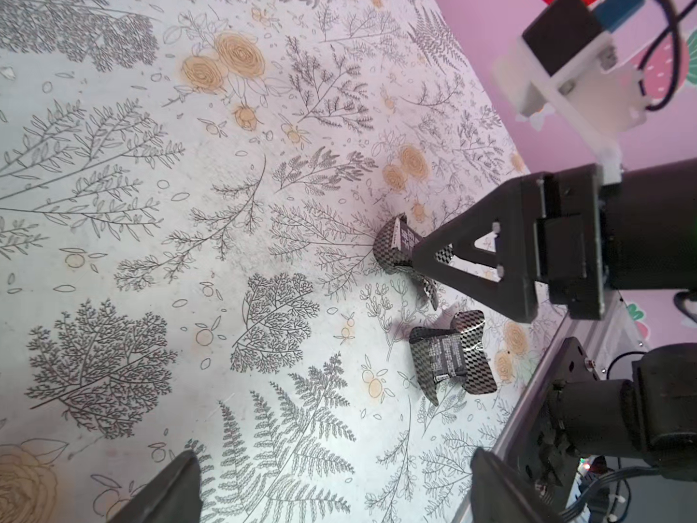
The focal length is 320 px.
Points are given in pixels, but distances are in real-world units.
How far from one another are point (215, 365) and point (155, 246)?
0.070 meters

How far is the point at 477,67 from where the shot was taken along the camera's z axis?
1.816 ft

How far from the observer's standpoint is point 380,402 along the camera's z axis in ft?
0.734

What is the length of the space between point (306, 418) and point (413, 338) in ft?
0.326

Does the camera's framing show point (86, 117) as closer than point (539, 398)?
Yes

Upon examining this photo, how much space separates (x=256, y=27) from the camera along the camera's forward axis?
0.284 m

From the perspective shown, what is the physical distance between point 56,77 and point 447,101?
1.268 ft

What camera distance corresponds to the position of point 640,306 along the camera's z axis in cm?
53.9

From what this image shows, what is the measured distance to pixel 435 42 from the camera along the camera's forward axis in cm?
45.7

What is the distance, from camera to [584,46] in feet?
0.536

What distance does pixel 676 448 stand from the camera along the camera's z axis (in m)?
0.248

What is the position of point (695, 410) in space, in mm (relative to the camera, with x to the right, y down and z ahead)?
(257, 103, 241)

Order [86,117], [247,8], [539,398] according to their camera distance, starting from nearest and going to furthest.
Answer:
[86,117], [247,8], [539,398]

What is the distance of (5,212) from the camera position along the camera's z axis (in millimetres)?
149

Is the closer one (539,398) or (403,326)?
(403,326)

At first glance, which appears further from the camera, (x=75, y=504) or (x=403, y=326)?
(x=403, y=326)

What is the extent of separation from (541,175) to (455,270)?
0.073 metres

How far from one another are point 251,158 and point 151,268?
0.101 m

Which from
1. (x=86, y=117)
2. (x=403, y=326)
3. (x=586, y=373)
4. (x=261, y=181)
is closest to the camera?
(x=86, y=117)

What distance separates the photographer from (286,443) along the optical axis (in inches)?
7.16

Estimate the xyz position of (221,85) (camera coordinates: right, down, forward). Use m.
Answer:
(-0.093, -0.120, 0.242)

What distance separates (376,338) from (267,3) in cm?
29.4

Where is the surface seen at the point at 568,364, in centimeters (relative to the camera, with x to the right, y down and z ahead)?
(25.0, 11.1, 36.9)
